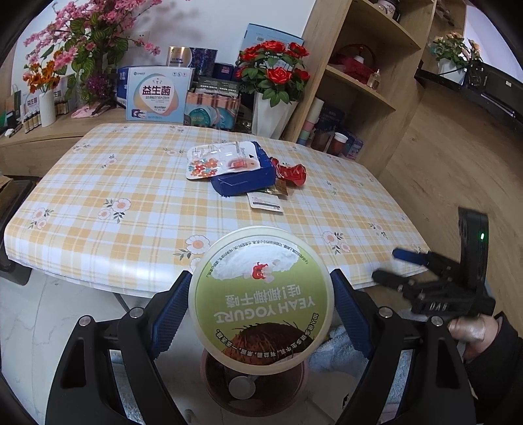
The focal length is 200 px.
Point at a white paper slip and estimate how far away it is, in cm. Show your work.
Pixel: (264, 201)
Edges: (248, 199), (280, 204)
Span in pixels = √((280 − 248)² + (204 − 199)²) = 32 px
True span ≈ 6.9 cm
Depth = focal length × true span / span in pixels = 200 × 6.9 / 32 = 43.1 cm
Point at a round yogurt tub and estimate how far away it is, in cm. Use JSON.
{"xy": [262, 293], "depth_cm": 9.9}
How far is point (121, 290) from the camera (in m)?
0.235
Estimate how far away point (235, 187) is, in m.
0.401
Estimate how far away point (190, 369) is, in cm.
50.2
